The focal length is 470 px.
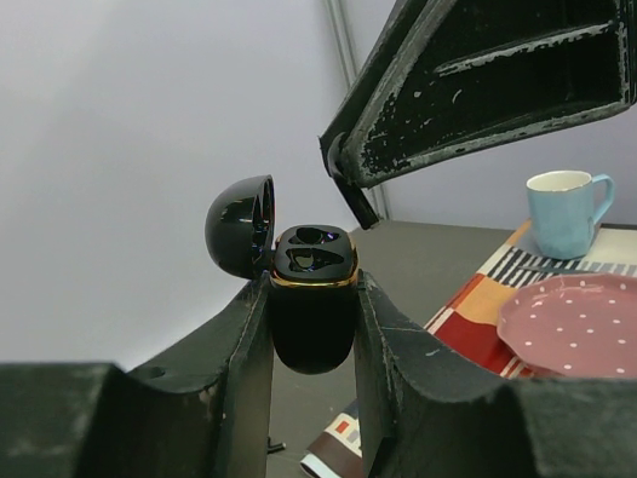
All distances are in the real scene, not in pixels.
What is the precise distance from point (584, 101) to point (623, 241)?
0.64 meters

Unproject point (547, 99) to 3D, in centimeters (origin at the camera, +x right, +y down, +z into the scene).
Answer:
(6.9, -4.2, 14.1)

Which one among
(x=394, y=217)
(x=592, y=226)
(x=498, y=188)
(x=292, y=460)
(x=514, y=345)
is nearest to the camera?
(x=292, y=460)

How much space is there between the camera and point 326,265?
0.12m

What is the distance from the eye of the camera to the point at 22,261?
621 mm

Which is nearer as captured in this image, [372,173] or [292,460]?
[372,173]

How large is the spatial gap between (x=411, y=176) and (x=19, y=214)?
710 millimetres

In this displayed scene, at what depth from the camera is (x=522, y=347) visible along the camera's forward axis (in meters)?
0.51

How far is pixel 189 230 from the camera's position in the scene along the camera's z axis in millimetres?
783

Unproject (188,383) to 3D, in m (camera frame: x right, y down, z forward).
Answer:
(-0.019, 0.021, 0.068)

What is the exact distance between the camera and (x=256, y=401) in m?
0.10

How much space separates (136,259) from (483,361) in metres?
0.52

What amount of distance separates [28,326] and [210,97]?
0.44 meters

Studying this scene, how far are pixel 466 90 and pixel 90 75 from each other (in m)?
0.66

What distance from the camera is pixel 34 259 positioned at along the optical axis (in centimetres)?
63.1

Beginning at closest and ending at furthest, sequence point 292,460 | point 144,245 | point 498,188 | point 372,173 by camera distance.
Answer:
1. point 372,173
2. point 292,460
3. point 144,245
4. point 498,188

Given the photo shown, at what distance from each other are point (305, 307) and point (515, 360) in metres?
0.47

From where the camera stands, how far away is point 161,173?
74.0cm

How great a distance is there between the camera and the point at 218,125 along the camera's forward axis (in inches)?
31.47

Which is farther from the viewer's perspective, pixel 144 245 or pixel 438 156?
pixel 144 245

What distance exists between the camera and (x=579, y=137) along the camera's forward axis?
0.72 meters

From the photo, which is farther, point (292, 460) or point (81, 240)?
point (81, 240)

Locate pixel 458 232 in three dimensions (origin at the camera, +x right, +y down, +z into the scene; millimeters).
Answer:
(252, -11, 857)
